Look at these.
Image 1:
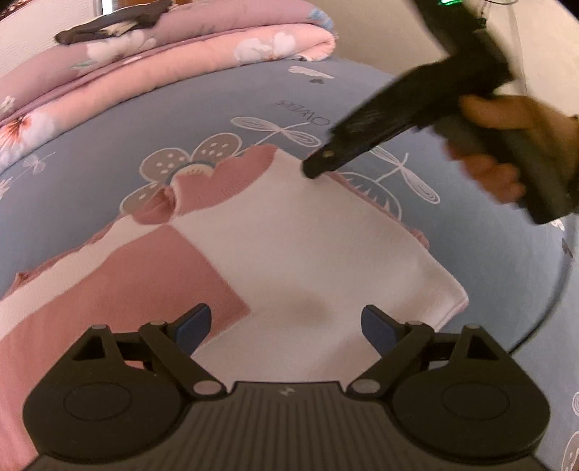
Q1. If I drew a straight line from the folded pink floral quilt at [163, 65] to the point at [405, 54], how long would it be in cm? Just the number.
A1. 115.1

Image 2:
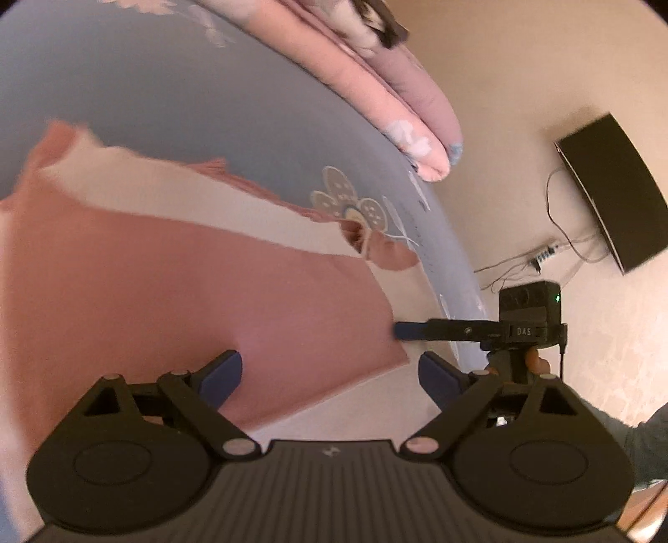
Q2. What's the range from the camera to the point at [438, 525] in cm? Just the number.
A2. 3.7

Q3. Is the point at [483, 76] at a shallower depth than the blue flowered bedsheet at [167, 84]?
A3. no

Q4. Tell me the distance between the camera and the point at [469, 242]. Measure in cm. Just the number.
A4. 151.1

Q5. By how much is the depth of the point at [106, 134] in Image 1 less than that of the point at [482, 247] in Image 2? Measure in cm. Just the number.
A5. 109.1

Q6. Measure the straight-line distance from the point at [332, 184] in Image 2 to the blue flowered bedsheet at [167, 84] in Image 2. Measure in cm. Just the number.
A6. 24.1

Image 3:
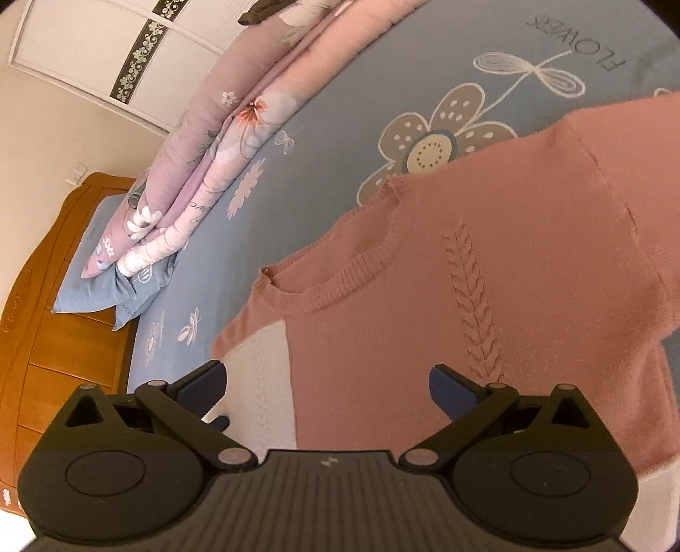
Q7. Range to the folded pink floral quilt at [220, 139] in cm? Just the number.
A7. 65.3

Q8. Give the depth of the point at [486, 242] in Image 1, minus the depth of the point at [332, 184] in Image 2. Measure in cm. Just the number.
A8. -13.5

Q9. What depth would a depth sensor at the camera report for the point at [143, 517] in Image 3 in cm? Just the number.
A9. 3.7

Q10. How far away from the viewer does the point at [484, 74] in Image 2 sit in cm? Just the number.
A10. 134.8

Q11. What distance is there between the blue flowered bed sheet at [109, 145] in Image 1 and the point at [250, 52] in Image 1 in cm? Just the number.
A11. 46.2

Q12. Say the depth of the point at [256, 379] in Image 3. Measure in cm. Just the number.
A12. 34.7

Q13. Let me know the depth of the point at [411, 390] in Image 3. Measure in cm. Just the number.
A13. 20.8

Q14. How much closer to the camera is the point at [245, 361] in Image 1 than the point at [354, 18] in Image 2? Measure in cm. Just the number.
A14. 29.6

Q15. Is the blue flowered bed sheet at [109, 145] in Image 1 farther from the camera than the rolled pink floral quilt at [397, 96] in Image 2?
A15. no

